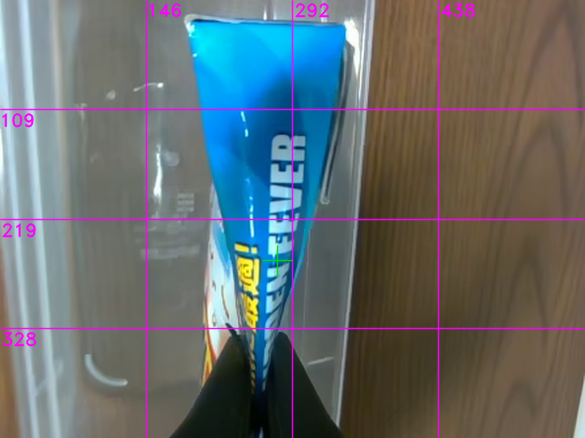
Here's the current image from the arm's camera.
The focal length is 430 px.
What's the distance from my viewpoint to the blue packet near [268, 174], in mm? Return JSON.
{"value_mm": 68}

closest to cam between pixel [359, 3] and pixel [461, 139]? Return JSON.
{"value": "pixel [359, 3]"}

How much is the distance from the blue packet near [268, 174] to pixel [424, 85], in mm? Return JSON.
{"value_mm": 264}

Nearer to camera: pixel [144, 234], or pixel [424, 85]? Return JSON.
{"value": "pixel [144, 234]"}

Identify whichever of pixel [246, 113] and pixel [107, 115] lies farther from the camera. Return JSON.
{"value": "pixel [107, 115]"}

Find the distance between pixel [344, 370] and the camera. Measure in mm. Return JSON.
{"value_mm": 325}

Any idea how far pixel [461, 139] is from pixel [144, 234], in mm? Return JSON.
{"value_mm": 234}

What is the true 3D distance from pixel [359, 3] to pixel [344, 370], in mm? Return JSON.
{"value_mm": 257}

